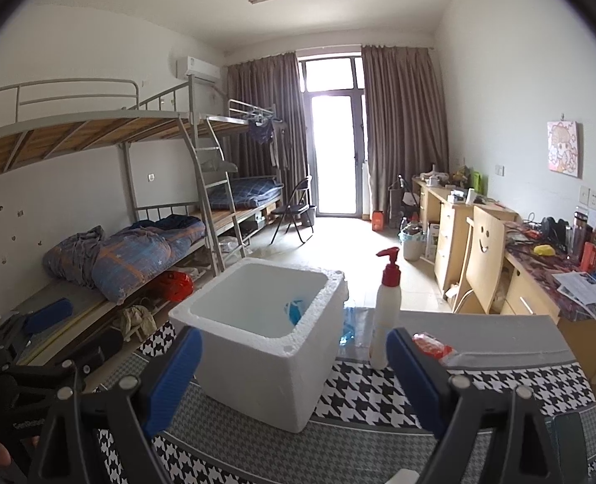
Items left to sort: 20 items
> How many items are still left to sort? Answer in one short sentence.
There are 20 items left to sort.
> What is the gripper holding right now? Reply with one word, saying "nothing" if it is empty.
Nothing
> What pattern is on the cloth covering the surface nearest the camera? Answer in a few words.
Black-and-white houndstooth
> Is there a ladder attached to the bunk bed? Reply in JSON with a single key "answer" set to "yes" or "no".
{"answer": "yes"}
> which one is more distant the white foam box at pixel (268, 351) or the small red packet at pixel (432, 346)
Answer in JSON.
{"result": "small red packet"}
